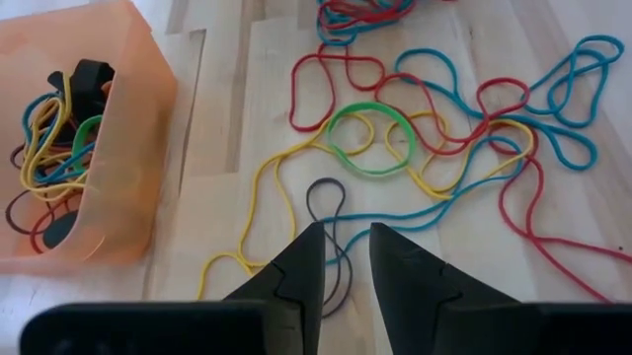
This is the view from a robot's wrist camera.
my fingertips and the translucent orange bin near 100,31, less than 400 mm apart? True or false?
true
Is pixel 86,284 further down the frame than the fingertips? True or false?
true
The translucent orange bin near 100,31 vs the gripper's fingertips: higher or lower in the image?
higher
